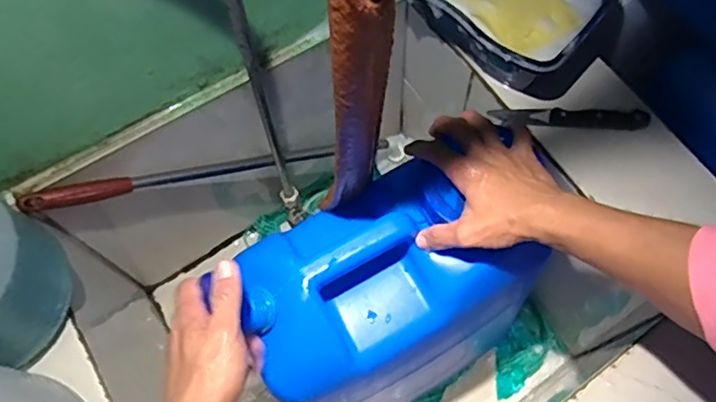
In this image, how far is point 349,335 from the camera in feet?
1.82

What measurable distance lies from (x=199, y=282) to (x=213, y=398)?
0.10 meters

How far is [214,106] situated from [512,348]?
1.836 feet

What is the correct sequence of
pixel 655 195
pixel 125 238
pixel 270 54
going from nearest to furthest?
pixel 655 195, pixel 270 54, pixel 125 238

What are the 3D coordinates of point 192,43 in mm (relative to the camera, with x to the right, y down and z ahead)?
(-167, -160, 616)

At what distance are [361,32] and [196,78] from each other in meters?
0.39

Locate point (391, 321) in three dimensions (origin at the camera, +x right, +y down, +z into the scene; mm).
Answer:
(32, 113, 562)

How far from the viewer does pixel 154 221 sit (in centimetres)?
99.2

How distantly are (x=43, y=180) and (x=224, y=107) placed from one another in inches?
7.86

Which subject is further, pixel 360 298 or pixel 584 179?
pixel 584 179

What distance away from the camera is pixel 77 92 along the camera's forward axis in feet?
1.95

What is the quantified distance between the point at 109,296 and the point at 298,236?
527mm

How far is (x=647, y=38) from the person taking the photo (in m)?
0.71

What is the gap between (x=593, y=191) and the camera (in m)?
0.63

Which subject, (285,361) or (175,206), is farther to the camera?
(175,206)

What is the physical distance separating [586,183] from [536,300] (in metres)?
0.34

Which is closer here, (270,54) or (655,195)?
(655,195)

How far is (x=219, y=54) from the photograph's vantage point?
650mm

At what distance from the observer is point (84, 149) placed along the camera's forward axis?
0.65 meters

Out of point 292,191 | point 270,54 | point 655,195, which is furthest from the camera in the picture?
point 292,191

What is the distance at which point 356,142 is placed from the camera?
45.8 cm

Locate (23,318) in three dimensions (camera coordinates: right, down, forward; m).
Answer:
(-0.286, 0.101, 0.542)

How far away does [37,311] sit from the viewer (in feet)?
1.81
